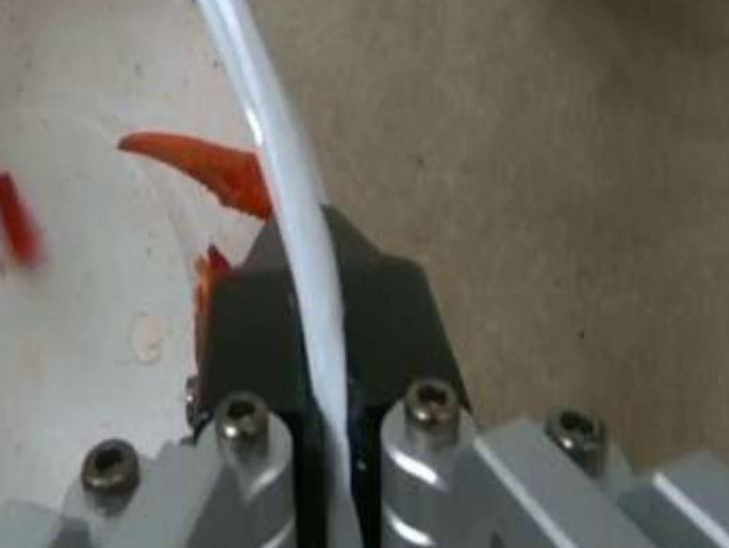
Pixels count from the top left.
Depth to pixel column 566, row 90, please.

705 mm

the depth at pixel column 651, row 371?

690 mm

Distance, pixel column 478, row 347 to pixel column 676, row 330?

177 mm

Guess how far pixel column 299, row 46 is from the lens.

807 mm

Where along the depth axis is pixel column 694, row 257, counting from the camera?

674 mm

